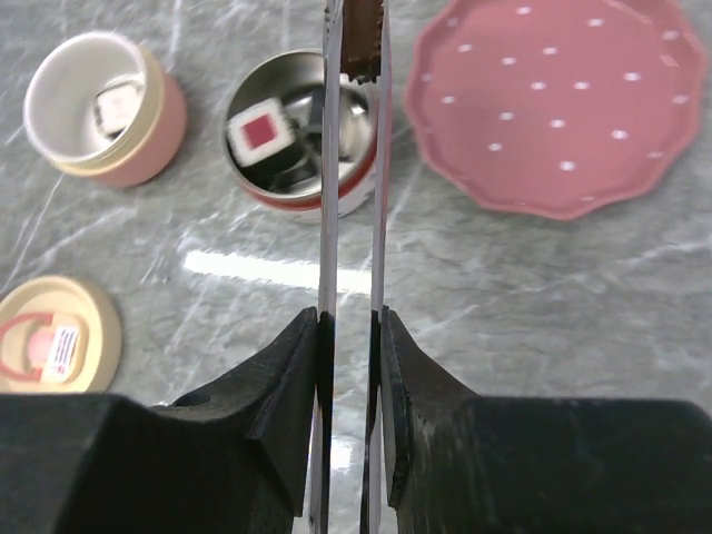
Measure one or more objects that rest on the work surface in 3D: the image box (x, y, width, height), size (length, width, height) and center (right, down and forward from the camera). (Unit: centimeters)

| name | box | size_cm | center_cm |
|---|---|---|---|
| beige round bowl | [23, 31, 164, 156] | [11.6, 11.0, 5.8] | [-20.1, -12.3, 36.3] |

